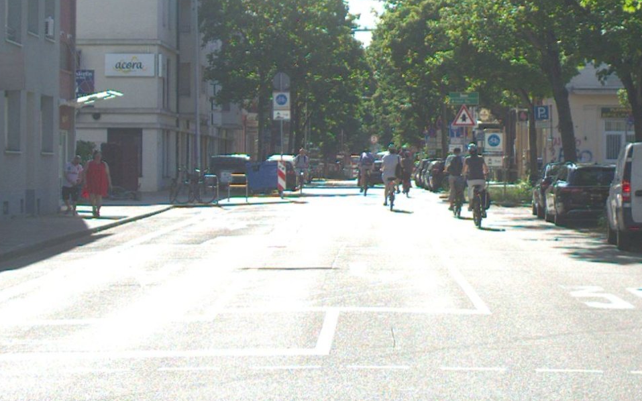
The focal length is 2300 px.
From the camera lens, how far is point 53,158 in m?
55.1

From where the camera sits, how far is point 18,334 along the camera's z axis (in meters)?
21.1

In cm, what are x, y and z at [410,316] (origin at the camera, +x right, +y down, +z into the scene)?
(88, 112, 2251)

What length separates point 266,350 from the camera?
18.8 m

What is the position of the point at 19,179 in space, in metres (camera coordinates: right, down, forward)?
(-6.53, -0.45, 49.86)

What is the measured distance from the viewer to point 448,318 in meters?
22.3

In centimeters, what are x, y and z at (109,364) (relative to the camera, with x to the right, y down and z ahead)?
(-163, 126, 1775)

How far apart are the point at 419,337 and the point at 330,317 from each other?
2.03 m

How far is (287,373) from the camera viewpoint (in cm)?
1689

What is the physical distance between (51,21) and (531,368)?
1553 inches

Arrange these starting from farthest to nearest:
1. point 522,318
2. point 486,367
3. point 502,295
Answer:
point 502,295
point 522,318
point 486,367

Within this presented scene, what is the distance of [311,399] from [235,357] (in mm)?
3255

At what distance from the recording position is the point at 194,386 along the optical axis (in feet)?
52.1

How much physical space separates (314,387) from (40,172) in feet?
124

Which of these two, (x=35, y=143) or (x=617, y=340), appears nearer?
(x=617, y=340)

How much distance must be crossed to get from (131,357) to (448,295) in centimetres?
823

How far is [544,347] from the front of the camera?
1925 cm

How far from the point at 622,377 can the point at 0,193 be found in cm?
3147

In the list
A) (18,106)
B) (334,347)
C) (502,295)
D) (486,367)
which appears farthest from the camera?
(18,106)

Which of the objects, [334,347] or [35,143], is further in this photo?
[35,143]

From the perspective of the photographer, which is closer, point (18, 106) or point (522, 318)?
point (522, 318)

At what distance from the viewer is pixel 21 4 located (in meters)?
49.9

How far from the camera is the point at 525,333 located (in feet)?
68.1
